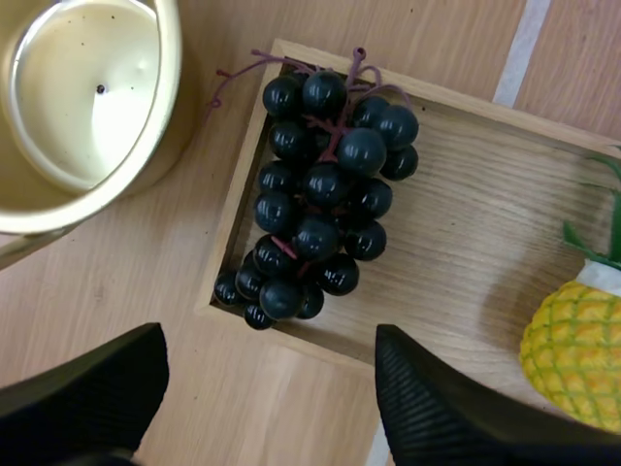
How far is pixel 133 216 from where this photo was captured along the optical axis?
0.810ft

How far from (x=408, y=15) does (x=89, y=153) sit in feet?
0.71

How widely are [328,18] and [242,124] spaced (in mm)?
80

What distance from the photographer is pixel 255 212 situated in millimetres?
172

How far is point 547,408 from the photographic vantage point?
0.21 metres

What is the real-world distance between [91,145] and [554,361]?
290 millimetres

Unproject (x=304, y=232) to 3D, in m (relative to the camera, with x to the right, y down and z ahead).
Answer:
(-0.004, -0.002, 0.164)

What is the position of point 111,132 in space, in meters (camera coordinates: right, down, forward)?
(-0.131, -0.068, 0.241)

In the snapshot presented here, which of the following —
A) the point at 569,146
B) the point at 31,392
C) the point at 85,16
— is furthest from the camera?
the point at 85,16

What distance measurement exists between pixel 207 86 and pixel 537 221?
21.0 cm

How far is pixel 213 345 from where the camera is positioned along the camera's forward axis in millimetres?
248

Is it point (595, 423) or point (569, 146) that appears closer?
point (595, 423)

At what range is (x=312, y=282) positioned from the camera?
190mm

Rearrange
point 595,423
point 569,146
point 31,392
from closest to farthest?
1. point 31,392
2. point 595,423
3. point 569,146

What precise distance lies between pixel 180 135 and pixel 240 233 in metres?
0.07

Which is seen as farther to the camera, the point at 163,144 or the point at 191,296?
the point at 191,296

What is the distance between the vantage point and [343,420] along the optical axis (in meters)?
0.24

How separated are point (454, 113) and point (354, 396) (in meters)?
0.18

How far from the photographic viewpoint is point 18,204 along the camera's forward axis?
0.639 feet

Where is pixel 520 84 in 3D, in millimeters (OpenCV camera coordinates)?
(117, -86, 210)

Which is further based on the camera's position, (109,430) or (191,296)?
(191,296)

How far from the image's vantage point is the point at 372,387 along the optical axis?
23.8cm

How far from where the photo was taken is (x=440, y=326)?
8.62 inches
